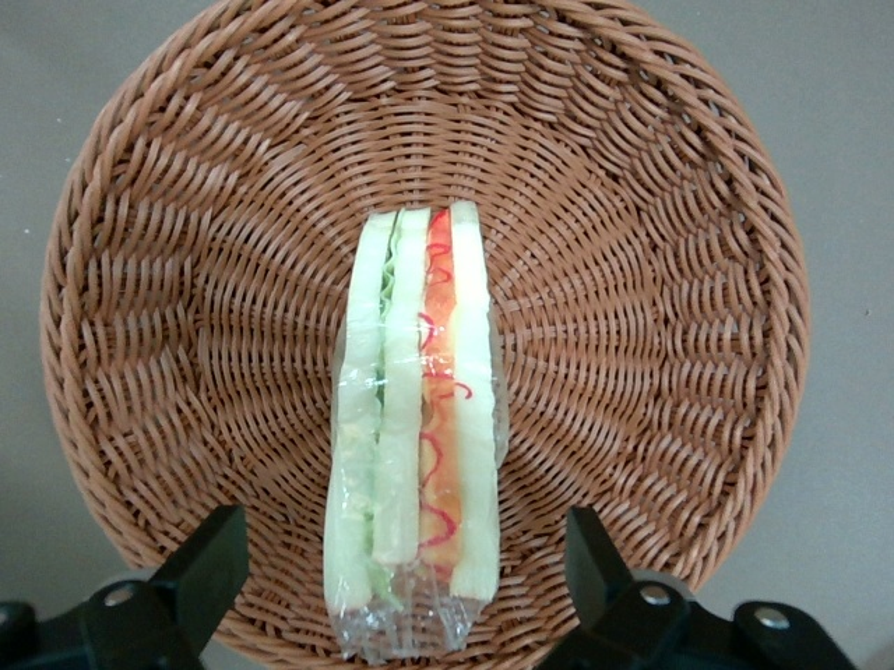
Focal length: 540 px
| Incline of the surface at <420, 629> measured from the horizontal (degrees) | 10° |
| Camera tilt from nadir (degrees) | 7° |
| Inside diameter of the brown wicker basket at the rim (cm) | 27.2 cm |
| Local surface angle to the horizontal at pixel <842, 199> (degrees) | 0° |
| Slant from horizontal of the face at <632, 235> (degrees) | 7° |
